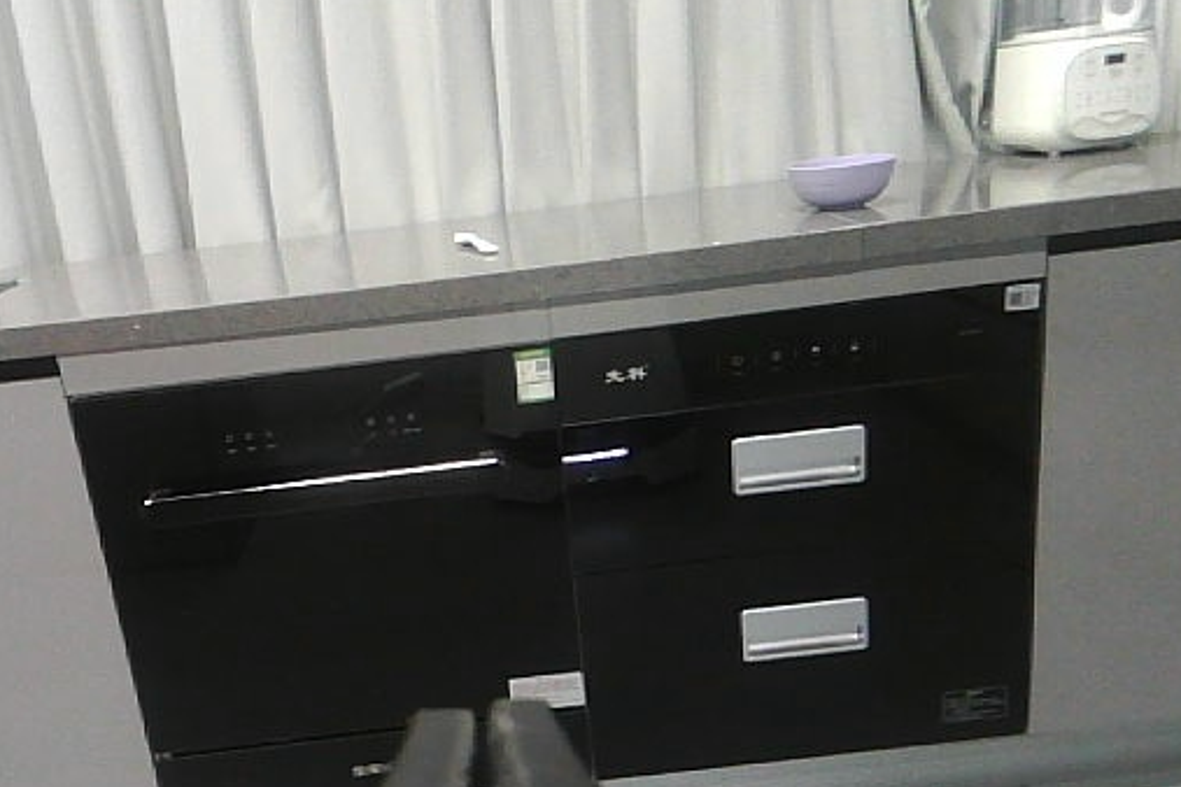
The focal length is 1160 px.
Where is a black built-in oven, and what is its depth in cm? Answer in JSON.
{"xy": [727, 539], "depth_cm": 147.6}
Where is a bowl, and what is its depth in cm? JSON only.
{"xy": [832, 180], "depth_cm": 143.1}
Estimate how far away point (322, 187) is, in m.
1.937
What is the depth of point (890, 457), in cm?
144.4
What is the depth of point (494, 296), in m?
1.353
